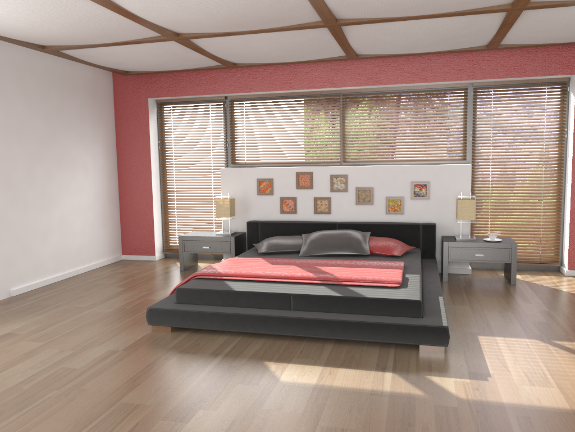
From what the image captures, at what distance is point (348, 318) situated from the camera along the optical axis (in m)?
3.41

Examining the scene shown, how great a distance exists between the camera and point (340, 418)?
2.46 m

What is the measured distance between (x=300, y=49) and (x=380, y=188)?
1.80m

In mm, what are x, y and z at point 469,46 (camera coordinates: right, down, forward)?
(1813, -1690, 4971)

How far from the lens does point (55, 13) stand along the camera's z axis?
3.55 m

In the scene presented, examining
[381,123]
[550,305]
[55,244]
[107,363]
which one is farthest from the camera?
[381,123]

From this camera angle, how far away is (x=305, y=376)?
2.94 metres

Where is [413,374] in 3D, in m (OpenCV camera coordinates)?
(0.74, 0.94, 2.95)

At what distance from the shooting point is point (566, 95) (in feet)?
17.4

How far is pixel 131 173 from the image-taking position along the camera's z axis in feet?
21.4

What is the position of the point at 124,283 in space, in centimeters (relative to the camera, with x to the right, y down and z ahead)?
(-174, 72, 532)

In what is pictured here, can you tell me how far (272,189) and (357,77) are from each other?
162cm

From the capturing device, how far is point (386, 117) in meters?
5.81

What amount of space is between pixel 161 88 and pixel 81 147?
124 cm

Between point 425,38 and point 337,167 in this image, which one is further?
point 337,167

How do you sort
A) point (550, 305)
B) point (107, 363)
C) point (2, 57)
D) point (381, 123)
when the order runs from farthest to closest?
1. point (381, 123)
2. point (2, 57)
3. point (550, 305)
4. point (107, 363)

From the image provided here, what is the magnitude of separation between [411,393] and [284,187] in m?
3.54

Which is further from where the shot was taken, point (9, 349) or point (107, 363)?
point (9, 349)

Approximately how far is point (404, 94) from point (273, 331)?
350cm

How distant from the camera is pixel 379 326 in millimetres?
3323

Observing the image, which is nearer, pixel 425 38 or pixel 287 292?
pixel 287 292

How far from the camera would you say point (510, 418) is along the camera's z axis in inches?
95.7

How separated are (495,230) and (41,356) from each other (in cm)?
468
